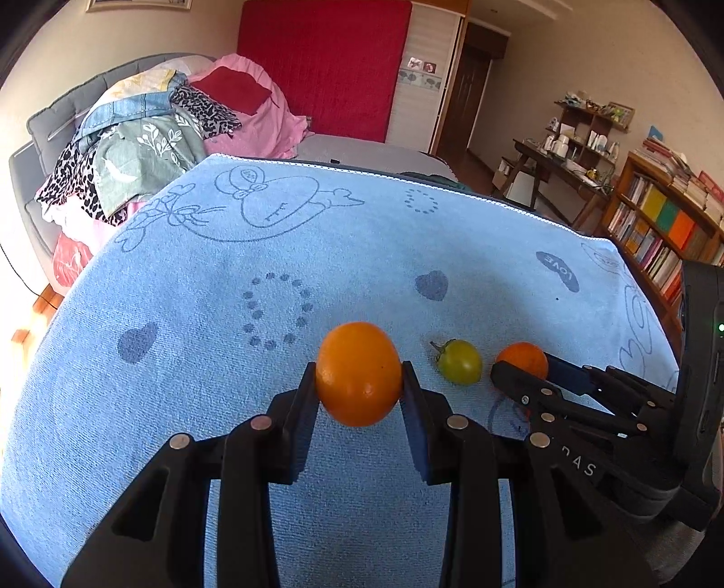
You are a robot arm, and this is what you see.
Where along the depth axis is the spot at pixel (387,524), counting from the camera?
0.107 m
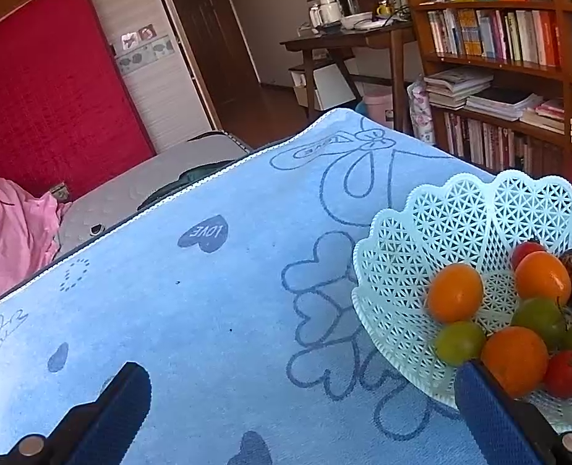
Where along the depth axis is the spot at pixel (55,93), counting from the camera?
2.452 m
